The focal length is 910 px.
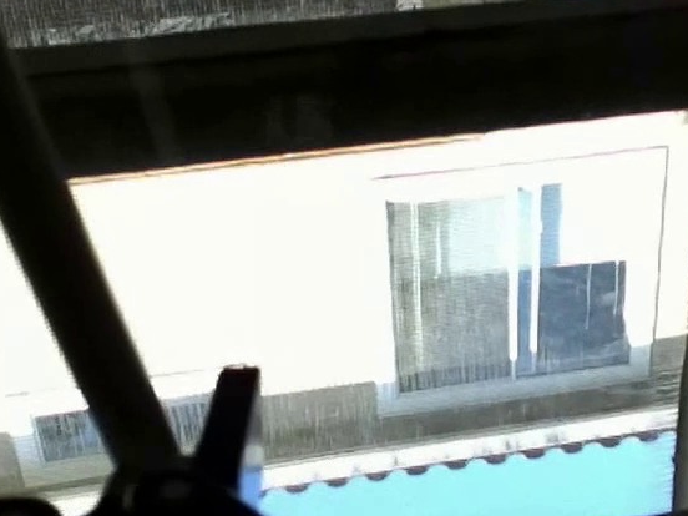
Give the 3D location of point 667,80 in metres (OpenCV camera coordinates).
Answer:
(0.086, -0.047, 0.248)

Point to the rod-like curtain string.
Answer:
(21,197)

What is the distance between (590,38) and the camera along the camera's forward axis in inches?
9.42

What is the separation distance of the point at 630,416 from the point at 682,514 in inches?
4.95

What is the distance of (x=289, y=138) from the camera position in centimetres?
23.3

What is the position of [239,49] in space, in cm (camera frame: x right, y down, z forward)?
(-2.5, -5.0, 22.4)

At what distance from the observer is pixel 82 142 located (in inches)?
8.70

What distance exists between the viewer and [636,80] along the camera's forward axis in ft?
0.808

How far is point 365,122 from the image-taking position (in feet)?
0.777

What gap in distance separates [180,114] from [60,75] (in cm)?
2.9

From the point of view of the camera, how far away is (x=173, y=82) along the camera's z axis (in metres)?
0.221

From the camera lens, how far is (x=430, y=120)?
0.240m

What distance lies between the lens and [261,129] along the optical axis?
0.230 m
